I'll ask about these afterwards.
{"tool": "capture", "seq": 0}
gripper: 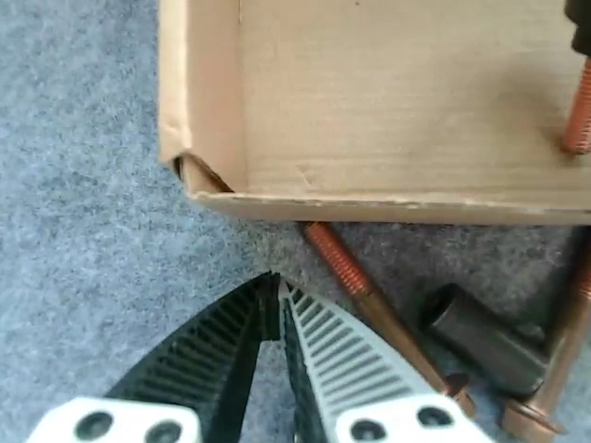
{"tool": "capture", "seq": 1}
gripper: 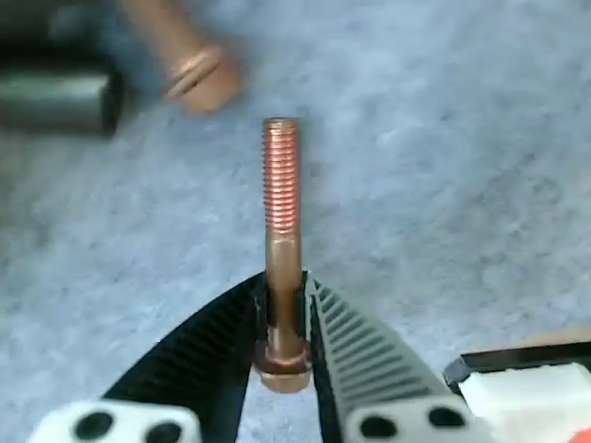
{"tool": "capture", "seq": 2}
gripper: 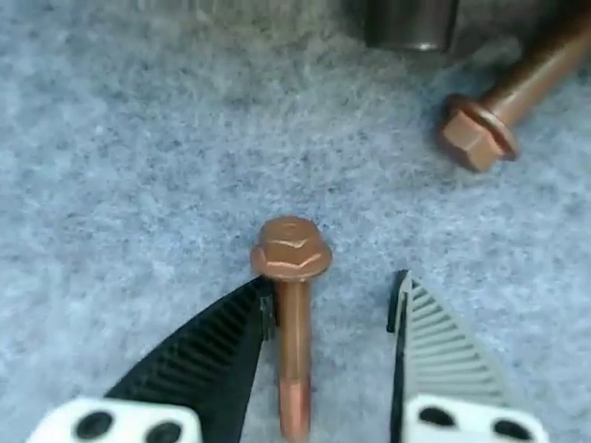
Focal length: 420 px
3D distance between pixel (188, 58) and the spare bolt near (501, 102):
6.7 cm
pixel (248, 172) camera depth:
10.3 cm
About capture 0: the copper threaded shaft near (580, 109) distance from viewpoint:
12.3 cm
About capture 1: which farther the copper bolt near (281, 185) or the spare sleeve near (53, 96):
The copper bolt
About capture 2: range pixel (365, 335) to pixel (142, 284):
6.4 cm
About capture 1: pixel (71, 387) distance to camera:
15.4 cm
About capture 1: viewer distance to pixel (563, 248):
14.9 cm
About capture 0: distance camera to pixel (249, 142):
12.5 cm
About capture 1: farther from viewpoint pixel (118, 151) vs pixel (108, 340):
Pixel (108, 340)
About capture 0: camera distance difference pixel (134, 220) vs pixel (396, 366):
4.4 cm
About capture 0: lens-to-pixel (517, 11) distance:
13.3 cm
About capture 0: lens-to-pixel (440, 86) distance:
13.1 cm
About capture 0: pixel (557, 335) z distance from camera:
12.9 cm
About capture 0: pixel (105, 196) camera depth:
13.1 cm
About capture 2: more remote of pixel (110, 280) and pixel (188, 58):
Pixel (110, 280)
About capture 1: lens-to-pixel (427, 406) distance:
7.6 cm
